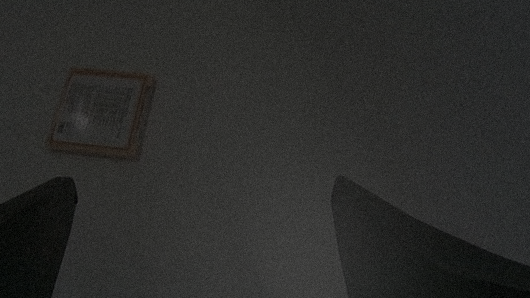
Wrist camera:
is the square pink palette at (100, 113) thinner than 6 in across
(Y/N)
Y.
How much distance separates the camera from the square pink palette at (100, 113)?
13.8 in, roughly.
